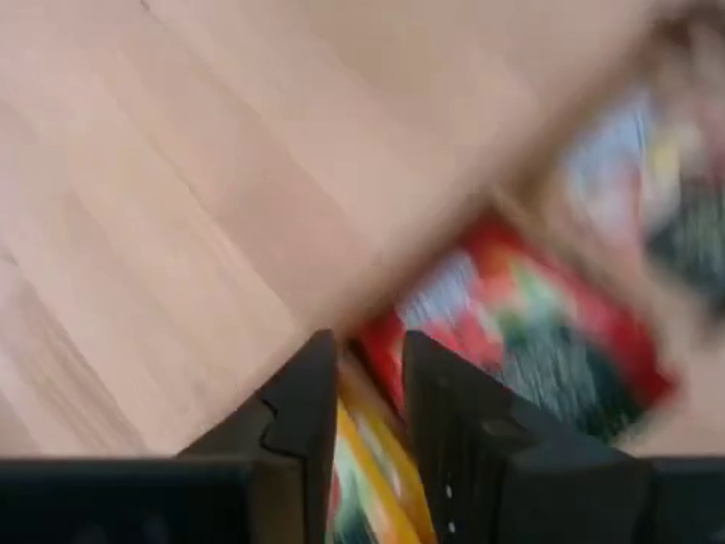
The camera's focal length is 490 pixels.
Operator: Distance from camera to the point at (30,491): does it exceed 6.2cm?
[1] No [2] Yes
Robot: 1
Operator: Distance from camera to the point at (541,166): does it exceed 24cm?
[1] Yes [2] No
Robot: 2
Operator: Distance from camera to the point at (698,401): does it exceed 9cm?
[1] Yes [2] No
Robot: 1
Operator: Distance from camera to the point at (58,148): does it exceed 20cm?
[1] No [2] Yes
Robot: 2
Operator: Distance from camera to the point at (174,440): does it exceed 39cm?
[1] No [2] Yes
Robot: 1
